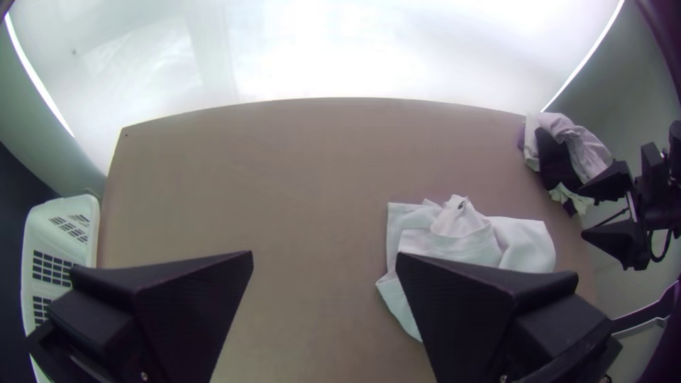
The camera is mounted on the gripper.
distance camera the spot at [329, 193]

14.8 inches.

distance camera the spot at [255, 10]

14.4 inches.

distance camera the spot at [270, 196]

14.3 inches.

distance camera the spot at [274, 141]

16.0 inches.

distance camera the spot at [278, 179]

14.8 inches.

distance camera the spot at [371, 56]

20.5 inches.

